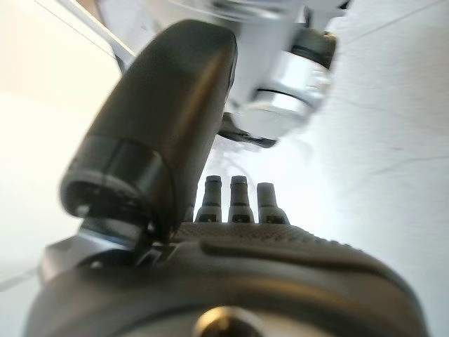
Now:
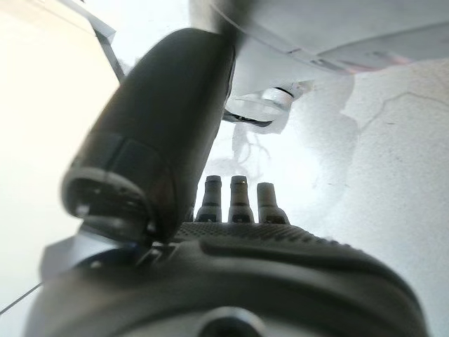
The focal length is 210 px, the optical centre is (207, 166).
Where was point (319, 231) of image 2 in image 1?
hidden
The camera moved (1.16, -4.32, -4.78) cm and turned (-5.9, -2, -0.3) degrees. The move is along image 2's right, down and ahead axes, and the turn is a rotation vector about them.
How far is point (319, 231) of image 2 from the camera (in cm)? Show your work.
Match in image 1: hidden, so can't triangulate
Depth by eye ≈ 69.9 cm
